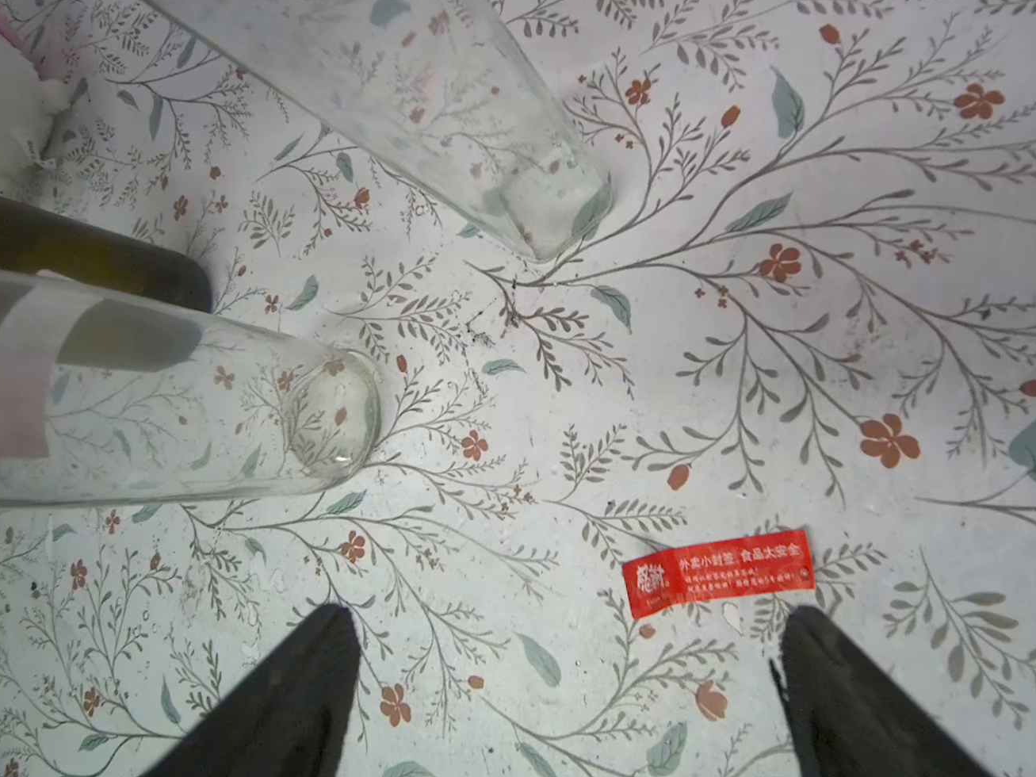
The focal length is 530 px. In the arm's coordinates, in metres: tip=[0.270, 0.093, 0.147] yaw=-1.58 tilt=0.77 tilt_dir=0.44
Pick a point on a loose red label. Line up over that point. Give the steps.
Loose red label: pixel (720, 570)
Where the gripper would land: (701, 538)
Gap right in the picture ~ 0.007 m
Gap up in the picture ~ -0.011 m
Picture right, in the arm's axes = (cos(yaw), sin(yaw)) = (cos(-1.58), sin(-1.58)) = (-0.009, -1.000)
Picture up, in the arm's axes = (-sin(yaw), cos(yaw)) = (1.000, -0.009)
Move = gap right * picture right + gap up * picture up = 0.007 * (-0.009, -1.000) + (-0.011) * (1.000, -0.009) = (-0.011, -0.007) m
New position = tip + move = (0.270, 0.093) + (-0.011, -0.007) = (0.259, 0.086) m
Length of the move = sqrt((-0.011)**2 + (-0.007)**2) = 0.013 m
Lined up to begin with (within 0.02 m)? 0.013 < 0.02, so yes
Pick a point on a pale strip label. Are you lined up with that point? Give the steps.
Pale strip label: pixel (17, 380)
Where the gripper would land: (701, 538)
Gap right in the picture ~ -0.181 m
Gap up in the picture ~ 0.050 m
Picture right, in the arm's axes = (cos(yaw), sin(yaw)) = (cos(-1.58), sin(-1.58)) = (-0.009, -1.000)
Picture up, in the arm's axes = (-sin(yaw), cos(yaw)) = (1.000, -0.009)
Move = gap right * picture right + gap up * picture up = -0.181 * (-0.009, -1.000) + 0.050 * (1.000, -0.009) = (0.052, 0.181) m
New position = tip + move = (0.270, 0.093) + (0.052, 0.181) = (0.322, 0.274) m
Length of the move = sqrt(0.052**2 + 0.181**2) = 0.188 m
Lined up (within 0.02 m)? 0.188 >= 0.02, so no
